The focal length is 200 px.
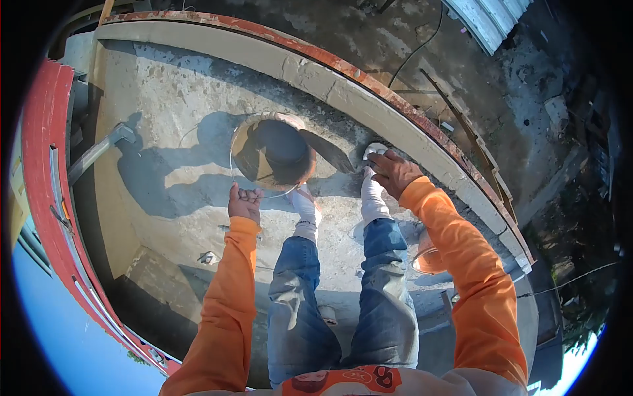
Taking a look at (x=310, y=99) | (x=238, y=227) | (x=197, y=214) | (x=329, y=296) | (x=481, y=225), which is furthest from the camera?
(x=329, y=296)

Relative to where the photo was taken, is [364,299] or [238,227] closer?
[238,227]

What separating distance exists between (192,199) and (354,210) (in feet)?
2.93

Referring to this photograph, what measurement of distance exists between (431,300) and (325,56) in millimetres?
1938

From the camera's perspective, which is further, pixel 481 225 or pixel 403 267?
pixel 481 225

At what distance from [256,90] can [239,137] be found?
0.619 feet

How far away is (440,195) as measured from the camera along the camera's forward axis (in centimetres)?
30.8

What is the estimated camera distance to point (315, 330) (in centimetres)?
41.6

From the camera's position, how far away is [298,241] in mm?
644

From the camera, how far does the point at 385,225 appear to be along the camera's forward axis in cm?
55.1

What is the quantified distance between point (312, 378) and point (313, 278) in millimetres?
362

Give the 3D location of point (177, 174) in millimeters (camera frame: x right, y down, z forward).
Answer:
(-753, -155, 876)

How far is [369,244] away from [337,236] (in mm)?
468

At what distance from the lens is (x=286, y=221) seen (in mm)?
982

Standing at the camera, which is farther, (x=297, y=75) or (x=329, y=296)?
(x=329, y=296)

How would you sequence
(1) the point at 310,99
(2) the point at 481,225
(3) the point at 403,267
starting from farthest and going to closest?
(2) the point at 481,225
(1) the point at 310,99
(3) the point at 403,267

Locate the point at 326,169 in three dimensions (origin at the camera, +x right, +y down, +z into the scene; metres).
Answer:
(0.027, -0.128, 0.752)

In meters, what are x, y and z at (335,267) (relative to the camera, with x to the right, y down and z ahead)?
(0.103, 0.401, 1.236)

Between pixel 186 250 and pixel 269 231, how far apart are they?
1094 millimetres

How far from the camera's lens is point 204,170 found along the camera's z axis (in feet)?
2.74

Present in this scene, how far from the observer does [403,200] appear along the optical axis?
1.109 feet

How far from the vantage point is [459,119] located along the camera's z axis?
1630mm

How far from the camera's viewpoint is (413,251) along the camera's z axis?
40.24 inches
